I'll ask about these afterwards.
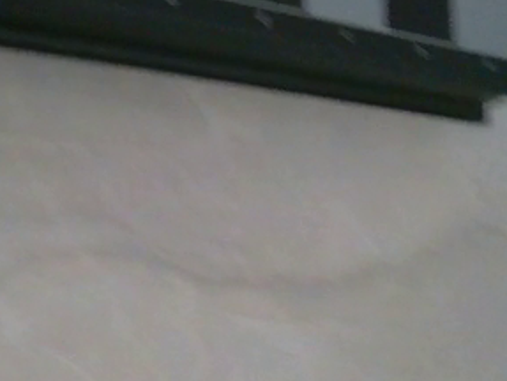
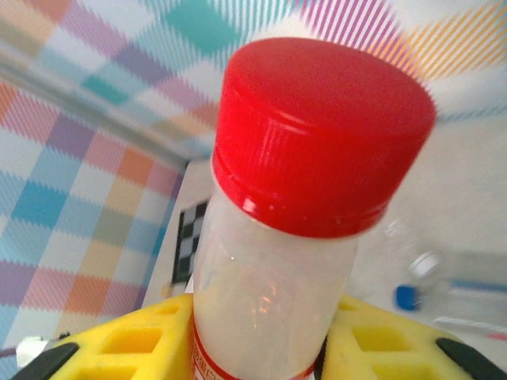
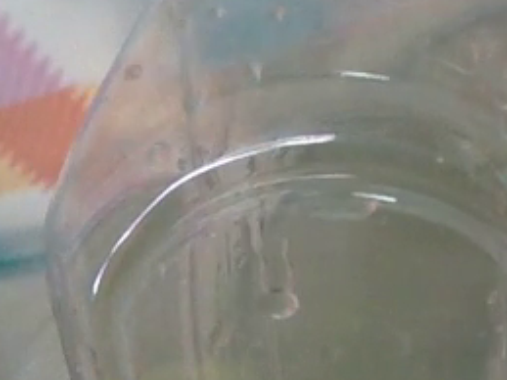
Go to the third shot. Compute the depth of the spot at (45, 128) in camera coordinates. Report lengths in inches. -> 21.2in
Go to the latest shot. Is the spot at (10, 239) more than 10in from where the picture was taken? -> yes
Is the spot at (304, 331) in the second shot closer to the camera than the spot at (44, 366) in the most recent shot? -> yes
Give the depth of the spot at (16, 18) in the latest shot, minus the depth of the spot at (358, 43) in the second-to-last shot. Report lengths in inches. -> 2.7in
